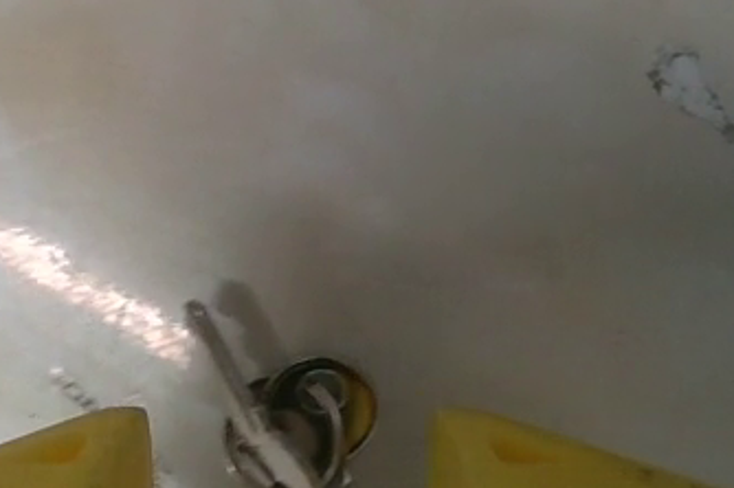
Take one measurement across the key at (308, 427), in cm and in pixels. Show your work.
Actual size ≈ 2.0 cm
Opposite edges: (227, 452), (377, 408)
Size in pixels = √((377 - 227)² + (452 - 408)²) = 156 px
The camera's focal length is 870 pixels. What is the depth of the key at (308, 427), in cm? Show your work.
Distance from the camera = focal length · actual size / size in pixels = 870 · 2.0 / 156 = 11.2 cm
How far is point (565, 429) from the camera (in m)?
0.100
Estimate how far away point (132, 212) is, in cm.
11.2
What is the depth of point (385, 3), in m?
0.103
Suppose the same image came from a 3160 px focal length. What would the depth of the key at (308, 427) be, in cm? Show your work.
Distance from the camera = focal length · actual size / size in pixels = 3160 · 2.0 / 156 = 40.5 cm
